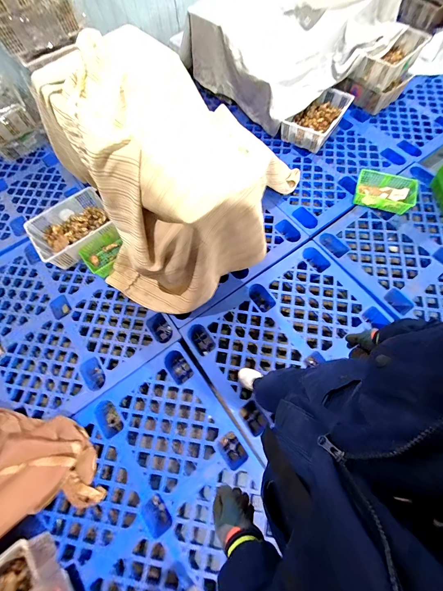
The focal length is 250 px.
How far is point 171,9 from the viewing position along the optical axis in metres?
1.89

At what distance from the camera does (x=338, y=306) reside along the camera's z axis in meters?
1.46

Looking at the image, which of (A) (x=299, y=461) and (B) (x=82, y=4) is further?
(B) (x=82, y=4)

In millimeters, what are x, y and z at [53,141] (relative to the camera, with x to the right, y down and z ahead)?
(-788, -725, 1169)

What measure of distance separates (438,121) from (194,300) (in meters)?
1.98

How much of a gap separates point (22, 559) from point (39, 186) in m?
2.06

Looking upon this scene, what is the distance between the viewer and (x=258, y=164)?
1.33 meters

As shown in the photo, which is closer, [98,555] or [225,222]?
[225,222]

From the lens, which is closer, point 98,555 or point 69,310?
point 98,555

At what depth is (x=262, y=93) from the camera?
5.082 ft

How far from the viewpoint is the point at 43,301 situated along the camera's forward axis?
150.8cm

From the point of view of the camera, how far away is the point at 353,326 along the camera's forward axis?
4.364ft

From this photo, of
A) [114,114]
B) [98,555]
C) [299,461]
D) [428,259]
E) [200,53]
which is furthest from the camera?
[200,53]

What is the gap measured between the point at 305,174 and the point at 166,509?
6.580ft

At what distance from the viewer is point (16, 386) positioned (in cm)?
132.7

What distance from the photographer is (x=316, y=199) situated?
5.281ft

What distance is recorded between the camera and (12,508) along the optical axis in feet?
3.52

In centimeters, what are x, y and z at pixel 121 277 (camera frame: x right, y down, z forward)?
(-59.6, -10.8, 147.9)

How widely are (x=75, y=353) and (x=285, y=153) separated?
1851mm

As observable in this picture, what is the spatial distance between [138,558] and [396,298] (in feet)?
5.71

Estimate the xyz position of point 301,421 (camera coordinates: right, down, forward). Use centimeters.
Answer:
(14.2, 22.2, 43.8)

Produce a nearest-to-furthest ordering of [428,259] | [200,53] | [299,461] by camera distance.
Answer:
[299,461] < [428,259] < [200,53]

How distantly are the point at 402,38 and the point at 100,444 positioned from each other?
113.50 inches
